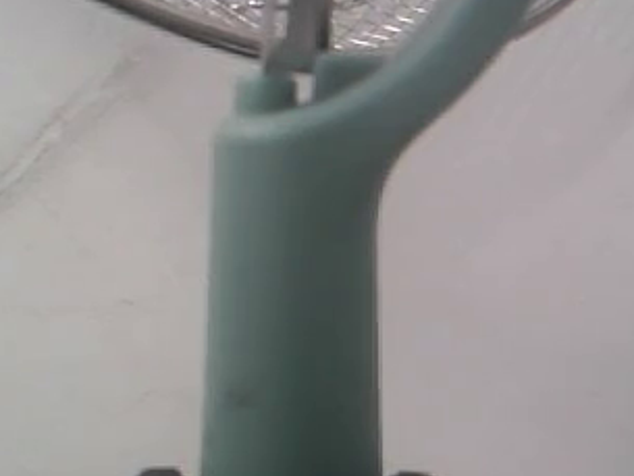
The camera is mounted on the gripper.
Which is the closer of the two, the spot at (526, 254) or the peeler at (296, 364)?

the peeler at (296, 364)

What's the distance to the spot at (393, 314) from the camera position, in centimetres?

31.8 cm

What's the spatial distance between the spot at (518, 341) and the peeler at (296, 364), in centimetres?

22.8 cm

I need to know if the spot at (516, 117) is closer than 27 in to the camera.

yes

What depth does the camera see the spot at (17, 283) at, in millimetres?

302 mm

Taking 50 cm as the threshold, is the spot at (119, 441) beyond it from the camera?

no

